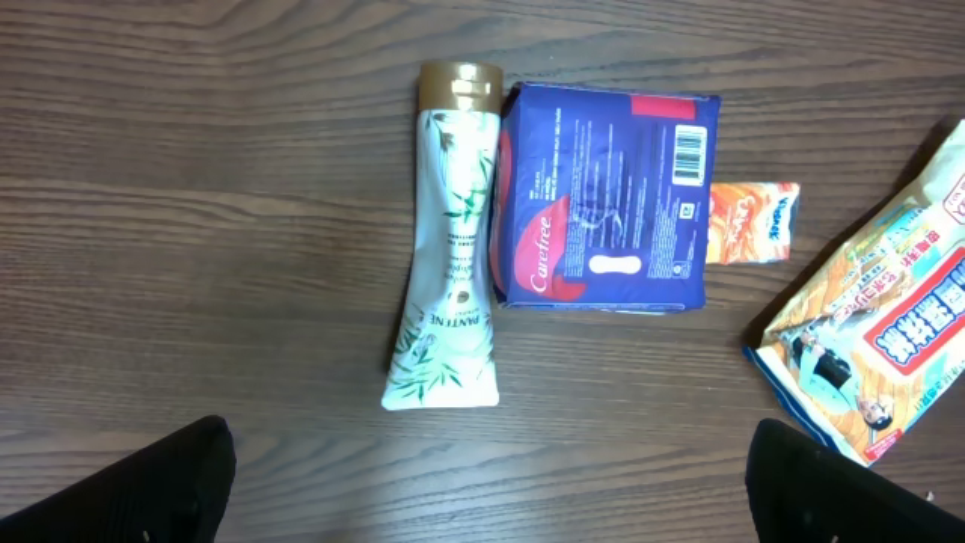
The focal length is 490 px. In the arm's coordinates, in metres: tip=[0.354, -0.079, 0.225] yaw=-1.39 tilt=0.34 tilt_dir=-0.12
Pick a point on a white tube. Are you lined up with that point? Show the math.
White tube: at (447, 258)
Spot straight below the gripper: (447, 289)
Gap right in the image ≈ -0.001 m
Gap up in the image ≈ 0.018 m
Image right, in the arm's axes = (cos(yaw), sin(yaw)) = (cos(-1.39), sin(-1.39)) = (0.180, -0.984)
Image up, in the arm's axes = (-sin(yaw), cos(yaw)) = (0.984, 0.180)
Move = gap right × image right + gap up × image up = -0.001 × (0.180, -0.984) + 0.018 × (0.984, 0.180) = (0.018, 0.004) m
Target = tip + move = (0.354, -0.079) + (0.018, 0.004) = (0.372, -0.075) m
Distance to move = √(0.018² + 0.004²) = 0.018 m
Lined up (within 0.02 m)? 0.018 < 0.02, so yes
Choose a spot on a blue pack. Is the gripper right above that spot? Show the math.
Blue pack: at (605, 196)
Spot straight below the gripper: (447, 289)
Gap right in the image ≈ 0.085 m
Gap up in the image ≈ 0.054 m
Image right, in the arm's axes = (cos(yaw), sin(yaw)) = (cos(-1.39), sin(-1.39)) = (0.180, -0.984)
Image up, in the arm's axes = (-sin(yaw), cos(yaw)) = (0.984, 0.180)
Move = gap right × image right + gap up × image up = 0.085 × (0.180, -0.984) + 0.054 × (0.984, 0.180) = (0.068, -0.074) m
Target = tip + move = (0.354, -0.079) + (0.068, -0.074) = (0.422, -0.153) m
Distance to move = √(0.068² + (-0.074)²) = 0.100 m
Lined up (within 0.02 m)? 0.100 ≥ 0.02, so no
